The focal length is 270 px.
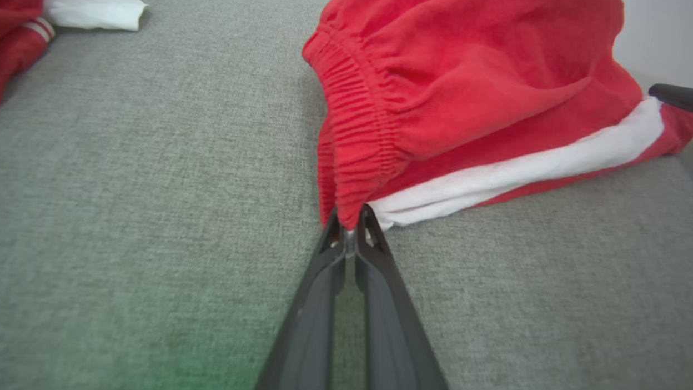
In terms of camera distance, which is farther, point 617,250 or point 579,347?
point 617,250

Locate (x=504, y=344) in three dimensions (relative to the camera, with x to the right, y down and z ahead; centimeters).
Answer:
(5.3, 5.0, 9.0)

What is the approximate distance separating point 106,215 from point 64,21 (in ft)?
0.431

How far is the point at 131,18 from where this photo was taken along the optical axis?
0.143m

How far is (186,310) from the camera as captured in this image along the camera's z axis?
0.258ft

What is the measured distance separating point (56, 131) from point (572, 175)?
0.743 ft

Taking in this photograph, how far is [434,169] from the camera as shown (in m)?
0.113

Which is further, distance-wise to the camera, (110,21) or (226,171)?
(110,21)

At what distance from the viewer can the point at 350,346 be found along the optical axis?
82mm

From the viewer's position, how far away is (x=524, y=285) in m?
0.101

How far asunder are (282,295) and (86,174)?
0.275 ft

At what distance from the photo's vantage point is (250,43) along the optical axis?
0.156 meters

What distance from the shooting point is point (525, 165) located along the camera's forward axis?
119mm

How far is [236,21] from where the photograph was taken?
0.563 ft

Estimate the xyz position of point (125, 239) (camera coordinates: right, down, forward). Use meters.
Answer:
(-0.071, 0.014, 0.085)

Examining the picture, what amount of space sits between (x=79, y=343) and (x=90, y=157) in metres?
0.065

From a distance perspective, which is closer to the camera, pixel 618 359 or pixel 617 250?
pixel 618 359

